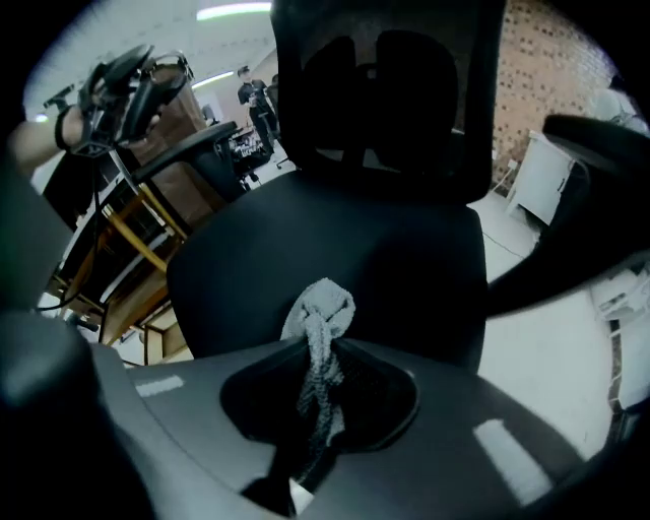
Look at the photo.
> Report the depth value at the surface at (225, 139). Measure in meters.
It's roughly 0.720 meters from the lens.
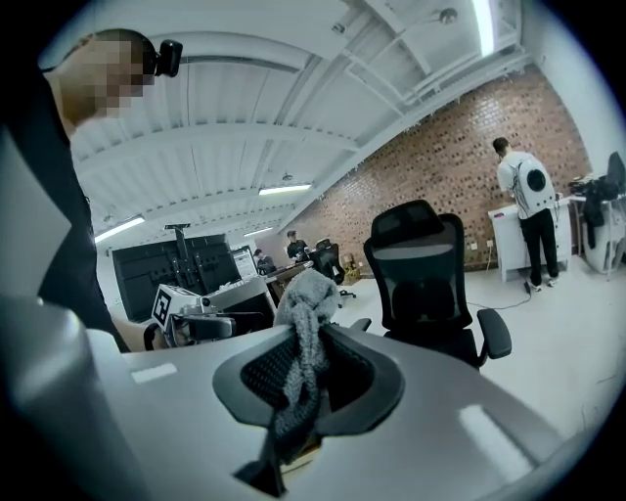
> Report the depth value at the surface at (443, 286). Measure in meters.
It's roughly 0.547 meters from the lens.
